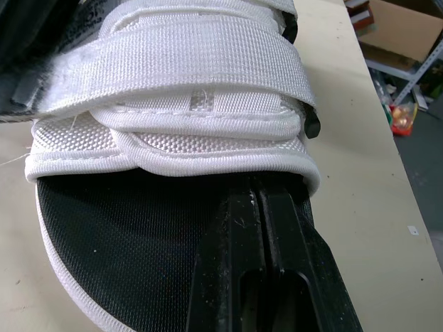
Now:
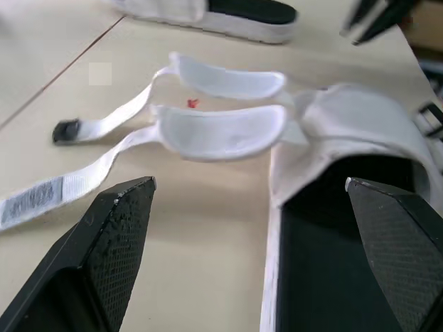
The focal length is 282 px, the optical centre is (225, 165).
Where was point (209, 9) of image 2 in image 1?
out of view
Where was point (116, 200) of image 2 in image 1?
on the gripper
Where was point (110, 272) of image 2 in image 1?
on the gripper
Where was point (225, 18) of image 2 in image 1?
out of view
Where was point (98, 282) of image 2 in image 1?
on the gripper
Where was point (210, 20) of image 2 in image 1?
out of view
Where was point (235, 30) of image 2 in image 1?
out of view
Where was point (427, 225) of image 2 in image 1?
on the gripper
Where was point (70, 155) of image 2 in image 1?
out of view
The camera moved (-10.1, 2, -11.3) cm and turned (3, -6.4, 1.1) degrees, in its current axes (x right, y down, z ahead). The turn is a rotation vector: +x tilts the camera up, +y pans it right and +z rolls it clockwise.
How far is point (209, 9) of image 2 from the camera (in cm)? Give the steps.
Match in image 1: out of view, so can't triangulate
Depth by eye: about 34.3 cm
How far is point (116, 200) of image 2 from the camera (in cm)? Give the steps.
Match in image 1: it moves with the camera, so can't triangulate
Depth by eye: about 7.1 cm
